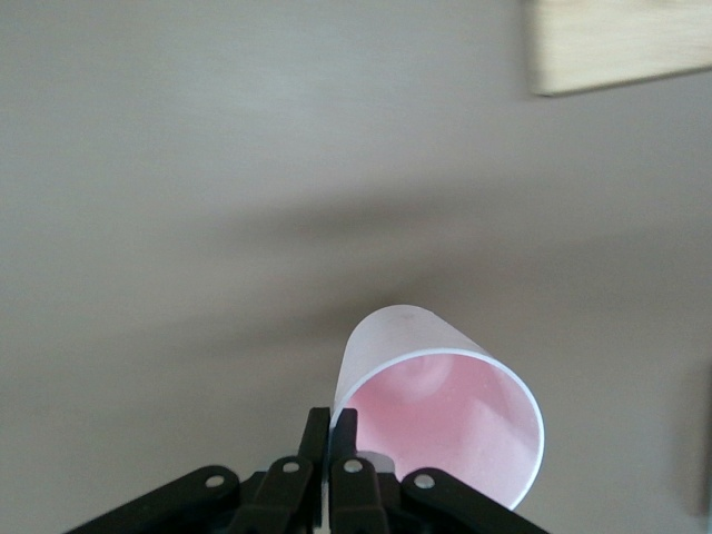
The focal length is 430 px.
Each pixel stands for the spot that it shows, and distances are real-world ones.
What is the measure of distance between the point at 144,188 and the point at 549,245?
0.30 meters

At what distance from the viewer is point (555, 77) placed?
11.87 inches

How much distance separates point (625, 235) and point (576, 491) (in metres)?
0.25

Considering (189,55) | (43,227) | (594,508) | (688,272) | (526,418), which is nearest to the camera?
(526,418)

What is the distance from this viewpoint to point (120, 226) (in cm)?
31.0

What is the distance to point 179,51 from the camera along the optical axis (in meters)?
0.28

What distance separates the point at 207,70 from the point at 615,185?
0.31 metres

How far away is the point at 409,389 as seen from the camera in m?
0.26

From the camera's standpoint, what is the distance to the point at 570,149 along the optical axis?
0.32m

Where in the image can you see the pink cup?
[445, 413]

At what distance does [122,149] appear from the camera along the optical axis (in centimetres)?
29.5

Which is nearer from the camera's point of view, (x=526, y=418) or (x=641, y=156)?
(x=526, y=418)

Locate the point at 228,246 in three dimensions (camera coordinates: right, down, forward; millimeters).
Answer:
(-97, -19, 319)

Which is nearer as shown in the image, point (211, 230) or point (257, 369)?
point (211, 230)

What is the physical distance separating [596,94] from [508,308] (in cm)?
17.0

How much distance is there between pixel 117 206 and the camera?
306mm

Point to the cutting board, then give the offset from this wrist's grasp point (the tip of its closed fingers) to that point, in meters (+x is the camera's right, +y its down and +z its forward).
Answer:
[617, 45], offset (0.191, -0.221, 0.135)

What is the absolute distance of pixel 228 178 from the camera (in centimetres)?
30.6

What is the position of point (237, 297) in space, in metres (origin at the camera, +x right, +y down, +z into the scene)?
(-0.094, 0.020, 0.331)
